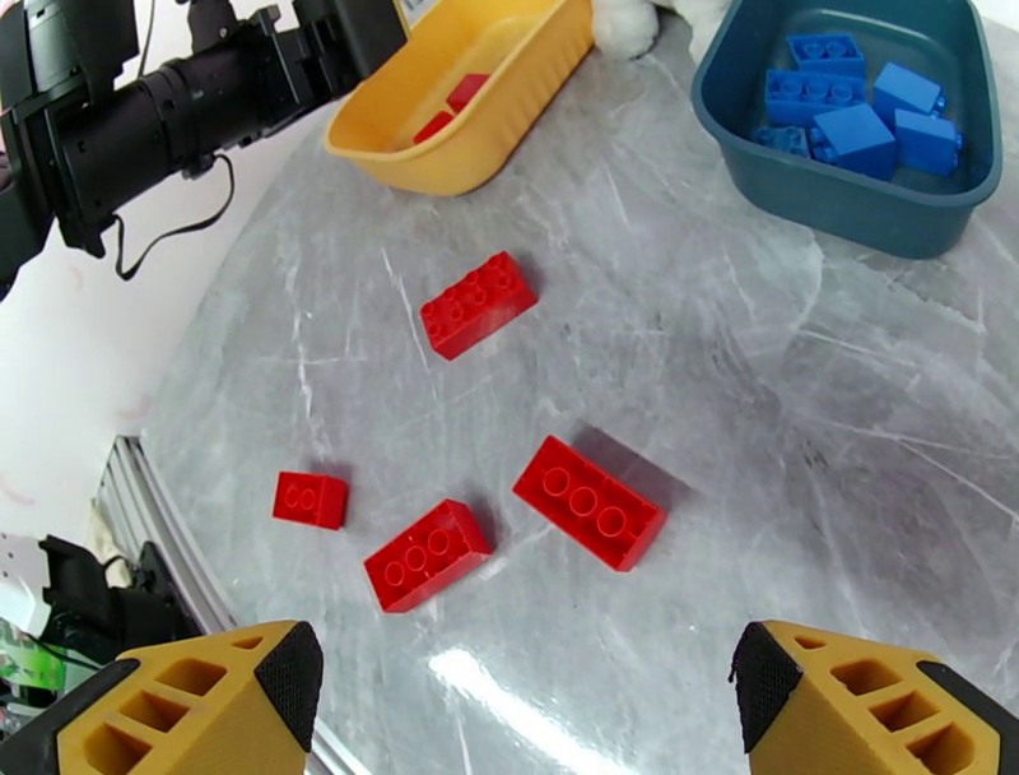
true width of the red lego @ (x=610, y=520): 31 mm.
